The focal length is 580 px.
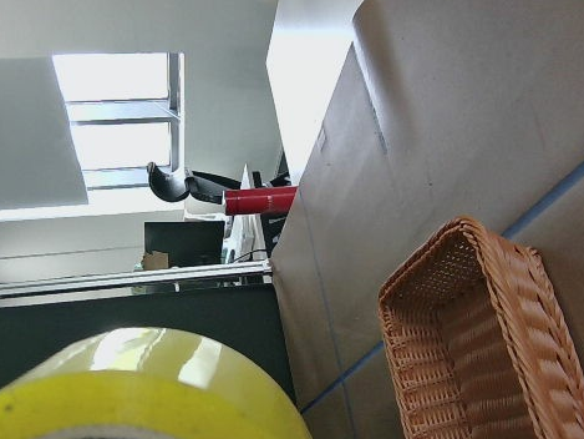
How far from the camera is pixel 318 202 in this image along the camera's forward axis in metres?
1.080

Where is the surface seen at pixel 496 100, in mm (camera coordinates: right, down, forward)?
(181, -105, 527)

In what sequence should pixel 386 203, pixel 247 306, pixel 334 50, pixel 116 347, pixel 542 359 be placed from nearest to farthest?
pixel 116 347 → pixel 542 359 → pixel 386 203 → pixel 334 50 → pixel 247 306

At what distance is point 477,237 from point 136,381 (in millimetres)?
373

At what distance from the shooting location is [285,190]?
1.467m

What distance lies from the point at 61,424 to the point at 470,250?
452 millimetres

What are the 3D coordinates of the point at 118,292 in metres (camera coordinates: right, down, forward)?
(-0.454, 0.191, 1.482)

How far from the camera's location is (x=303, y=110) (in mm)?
1493

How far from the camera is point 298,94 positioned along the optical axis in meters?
1.537

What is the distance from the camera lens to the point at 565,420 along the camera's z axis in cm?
41.9

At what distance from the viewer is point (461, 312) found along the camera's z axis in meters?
0.595

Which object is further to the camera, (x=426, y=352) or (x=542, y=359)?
(x=426, y=352)

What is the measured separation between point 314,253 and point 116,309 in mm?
616

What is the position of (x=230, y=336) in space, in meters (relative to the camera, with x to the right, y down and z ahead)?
(-0.157, 0.299, 1.462)

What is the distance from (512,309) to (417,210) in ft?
0.921

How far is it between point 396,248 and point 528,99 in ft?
1.015

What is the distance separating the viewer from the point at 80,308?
4.717ft

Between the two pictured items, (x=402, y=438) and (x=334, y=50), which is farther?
(x=334, y=50)

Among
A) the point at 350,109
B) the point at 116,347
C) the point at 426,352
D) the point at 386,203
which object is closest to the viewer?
the point at 116,347

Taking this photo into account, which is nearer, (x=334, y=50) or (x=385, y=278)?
(x=385, y=278)

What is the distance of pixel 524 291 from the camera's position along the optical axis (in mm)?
453

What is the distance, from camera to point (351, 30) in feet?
2.782

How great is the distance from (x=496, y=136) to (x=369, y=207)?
0.320 metres
